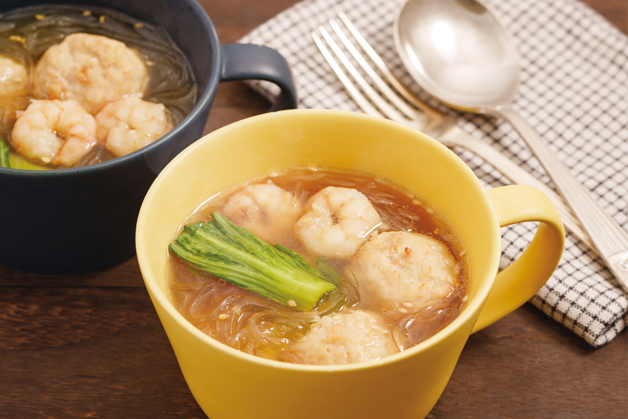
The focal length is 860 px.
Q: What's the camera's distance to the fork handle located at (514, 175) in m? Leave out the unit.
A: 0.34
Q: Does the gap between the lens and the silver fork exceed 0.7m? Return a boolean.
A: false
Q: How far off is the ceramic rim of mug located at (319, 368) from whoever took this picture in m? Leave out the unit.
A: 0.22
